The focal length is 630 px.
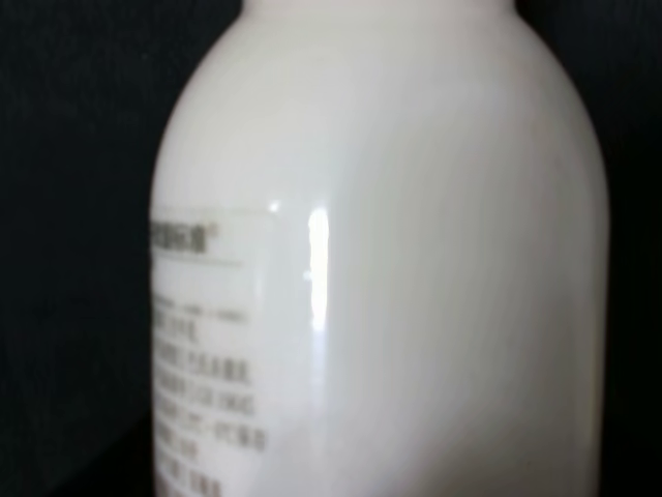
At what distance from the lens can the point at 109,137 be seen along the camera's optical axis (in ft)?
0.448

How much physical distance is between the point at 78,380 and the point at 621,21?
0.145 metres

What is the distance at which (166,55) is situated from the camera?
13.3 centimetres

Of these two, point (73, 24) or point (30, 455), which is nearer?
point (73, 24)

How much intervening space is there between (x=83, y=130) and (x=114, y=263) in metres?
0.030

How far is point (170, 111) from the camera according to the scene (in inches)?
5.34

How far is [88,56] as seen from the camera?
0.133 meters

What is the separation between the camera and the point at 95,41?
0.132 metres

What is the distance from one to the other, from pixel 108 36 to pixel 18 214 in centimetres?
4.4

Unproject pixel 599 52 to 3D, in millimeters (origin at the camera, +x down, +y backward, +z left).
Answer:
(-41, -136, -58)

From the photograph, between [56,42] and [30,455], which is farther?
[30,455]

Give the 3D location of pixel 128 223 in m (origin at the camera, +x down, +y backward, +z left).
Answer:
(-0.005, -0.141, 0.045)

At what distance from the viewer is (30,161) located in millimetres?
137

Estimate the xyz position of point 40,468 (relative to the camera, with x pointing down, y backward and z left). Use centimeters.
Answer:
(5.4, -15.3, 7.0)

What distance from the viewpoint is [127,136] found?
0.137 metres

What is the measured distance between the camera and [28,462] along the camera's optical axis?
0.501ft

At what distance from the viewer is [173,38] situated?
13.3cm

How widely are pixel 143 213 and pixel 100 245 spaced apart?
0.012m
